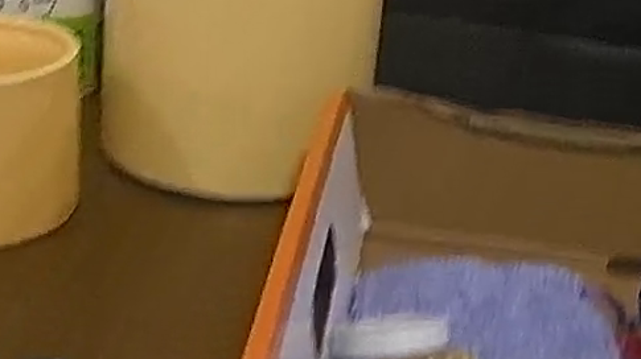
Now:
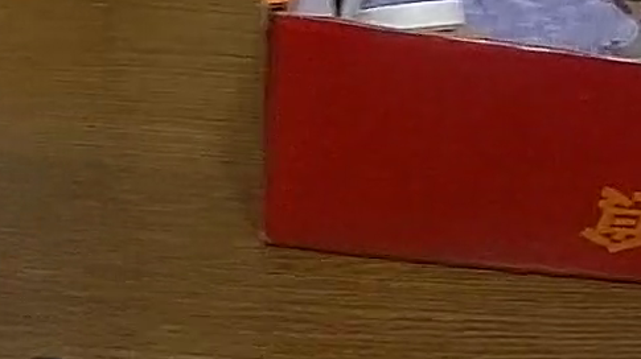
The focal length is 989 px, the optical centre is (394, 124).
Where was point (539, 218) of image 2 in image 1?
out of view
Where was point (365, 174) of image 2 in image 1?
out of view
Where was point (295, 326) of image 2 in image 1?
out of view
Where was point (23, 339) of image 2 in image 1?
out of view
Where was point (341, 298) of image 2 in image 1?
out of view
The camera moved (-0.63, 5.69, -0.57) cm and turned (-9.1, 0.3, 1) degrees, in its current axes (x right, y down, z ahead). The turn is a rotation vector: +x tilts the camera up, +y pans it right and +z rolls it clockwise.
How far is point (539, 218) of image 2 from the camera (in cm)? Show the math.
Match in image 1: out of view, so can't triangulate
Depth by eye ≈ 25.9 cm
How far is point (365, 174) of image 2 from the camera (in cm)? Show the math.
Match in image 1: out of view, so can't triangulate
Depth by eye ≈ 25.4 cm
